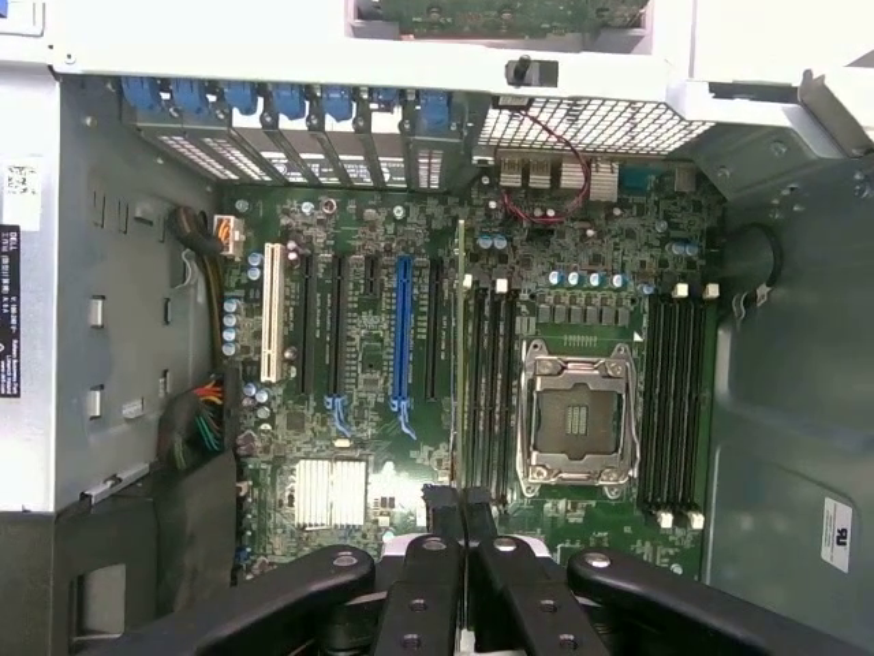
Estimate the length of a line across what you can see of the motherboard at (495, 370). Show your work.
Real size: about 31.4 cm
Endpoints: (230, 371), (712, 370)
Apparent size = sqrt((712 - 230)^2 + (371 - 370)^2) = 482 px
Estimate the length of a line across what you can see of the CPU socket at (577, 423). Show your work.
Real size: about 8.3 cm
Endpoints: (577, 357), (577, 484)
Apparent size = 484 - 357 = 127 px
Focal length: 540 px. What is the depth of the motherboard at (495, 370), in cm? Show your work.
Distance from the camera = focal length * real size / apparent size = 540 * 31.4 / 482 = 35.2 cm
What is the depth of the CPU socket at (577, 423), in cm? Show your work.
Distance from the camera = focal length * real size / apparent size = 540 * 8.3 / 127 = 35.3 cm
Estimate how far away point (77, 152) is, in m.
0.207
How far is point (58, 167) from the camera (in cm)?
19.8
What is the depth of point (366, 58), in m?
0.193
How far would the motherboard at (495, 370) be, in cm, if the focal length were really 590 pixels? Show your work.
Distance from the camera = focal length * real size / apparent size = 590 * 31.4 / 482 = 38.4 cm
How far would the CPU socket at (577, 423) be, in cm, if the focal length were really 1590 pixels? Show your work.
Distance from the camera = focal length * real size / apparent size = 1590 * 8.3 / 127 = 103.9 cm
